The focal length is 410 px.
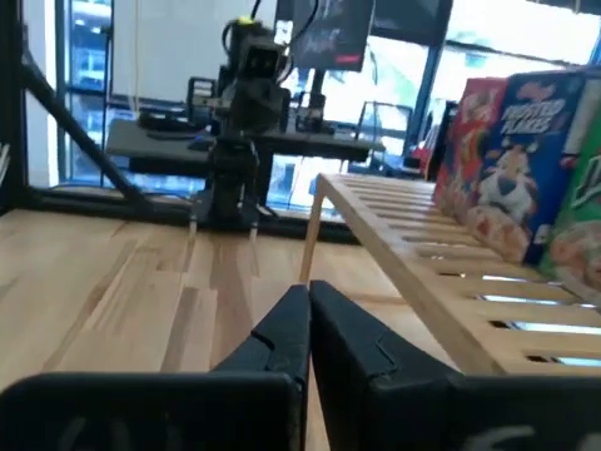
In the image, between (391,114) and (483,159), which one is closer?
(483,159)

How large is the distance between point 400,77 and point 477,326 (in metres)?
3.747

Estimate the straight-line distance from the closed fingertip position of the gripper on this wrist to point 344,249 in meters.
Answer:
0.647

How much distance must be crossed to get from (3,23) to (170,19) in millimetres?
2849

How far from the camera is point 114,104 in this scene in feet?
10.513

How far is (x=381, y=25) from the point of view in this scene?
3.528 meters

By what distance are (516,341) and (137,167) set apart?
3.222 feet

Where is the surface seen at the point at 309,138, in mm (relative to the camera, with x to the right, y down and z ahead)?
(25, -248, 1164)

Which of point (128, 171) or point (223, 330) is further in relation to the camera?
point (128, 171)

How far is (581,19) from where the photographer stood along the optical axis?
372.1 cm

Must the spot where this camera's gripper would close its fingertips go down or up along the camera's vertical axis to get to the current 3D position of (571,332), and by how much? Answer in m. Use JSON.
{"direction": "down", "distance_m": 0.031}

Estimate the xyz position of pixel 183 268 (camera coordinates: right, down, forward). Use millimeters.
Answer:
(-166, 61, 564)

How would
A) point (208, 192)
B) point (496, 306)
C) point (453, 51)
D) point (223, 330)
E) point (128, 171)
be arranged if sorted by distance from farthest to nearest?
point (453, 51), point (128, 171), point (208, 192), point (223, 330), point (496, 306)

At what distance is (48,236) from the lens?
58.4 cm

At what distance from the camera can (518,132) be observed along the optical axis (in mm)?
283

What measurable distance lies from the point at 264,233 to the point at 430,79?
336.7 cm

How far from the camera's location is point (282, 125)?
0.530 meters

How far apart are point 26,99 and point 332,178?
1.710 ft

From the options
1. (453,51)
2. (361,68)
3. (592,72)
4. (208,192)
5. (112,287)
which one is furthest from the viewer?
(453,51)

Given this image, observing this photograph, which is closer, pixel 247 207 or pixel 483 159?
pixel 483 159

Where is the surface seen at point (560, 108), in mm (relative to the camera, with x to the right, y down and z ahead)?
(154, -70, 251)

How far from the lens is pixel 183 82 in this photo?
3.199 metres

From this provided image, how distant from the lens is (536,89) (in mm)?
272

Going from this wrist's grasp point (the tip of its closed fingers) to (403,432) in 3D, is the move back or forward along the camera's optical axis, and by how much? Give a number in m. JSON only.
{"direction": "back", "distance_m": 0.063}

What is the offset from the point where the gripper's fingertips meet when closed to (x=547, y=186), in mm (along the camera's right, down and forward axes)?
(147, -42, 146)

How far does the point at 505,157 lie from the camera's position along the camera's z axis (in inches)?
11.58

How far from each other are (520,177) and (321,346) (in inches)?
9.65
